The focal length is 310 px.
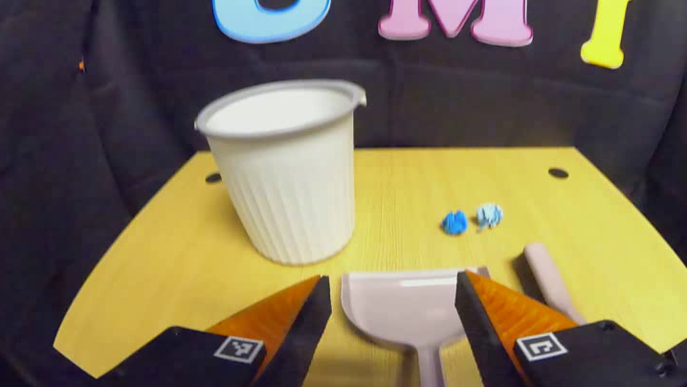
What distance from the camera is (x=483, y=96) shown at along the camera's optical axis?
0.58m

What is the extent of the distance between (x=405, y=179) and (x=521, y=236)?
26.0 cm

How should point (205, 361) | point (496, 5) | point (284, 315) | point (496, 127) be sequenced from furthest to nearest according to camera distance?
point (496, 127) → point (496, 5) → point (284, 315) → point (205, 361)

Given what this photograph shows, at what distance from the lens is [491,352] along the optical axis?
8.1 centimetres

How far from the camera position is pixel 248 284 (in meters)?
0.41

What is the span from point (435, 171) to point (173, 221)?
543 millimetres

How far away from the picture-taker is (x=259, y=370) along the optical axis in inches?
2.90

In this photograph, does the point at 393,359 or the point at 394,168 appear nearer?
the point at 393,359

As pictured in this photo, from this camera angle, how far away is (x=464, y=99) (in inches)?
23.19

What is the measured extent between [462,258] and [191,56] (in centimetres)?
73.4

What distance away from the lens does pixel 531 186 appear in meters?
0.55

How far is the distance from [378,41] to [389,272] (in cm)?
47.3

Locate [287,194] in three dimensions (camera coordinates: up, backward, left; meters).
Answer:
(-0.003, -0.342, 0.063)

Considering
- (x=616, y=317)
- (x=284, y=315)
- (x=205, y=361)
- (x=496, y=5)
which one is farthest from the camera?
(x=496, y=5)

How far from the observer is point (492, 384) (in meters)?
0.07

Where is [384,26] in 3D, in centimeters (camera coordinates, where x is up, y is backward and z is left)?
(36.0, -50.0, -6.8)

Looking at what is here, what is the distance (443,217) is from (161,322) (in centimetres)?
48.2

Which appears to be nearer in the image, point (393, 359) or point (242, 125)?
point (393, 359)

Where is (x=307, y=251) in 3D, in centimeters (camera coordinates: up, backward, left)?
(-9.0, -41.2, 5.0)

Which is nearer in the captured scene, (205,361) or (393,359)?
(205,361)

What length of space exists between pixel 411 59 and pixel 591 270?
0.55 m

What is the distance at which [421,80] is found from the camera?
0.57 meters

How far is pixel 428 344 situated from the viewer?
0.966 ft
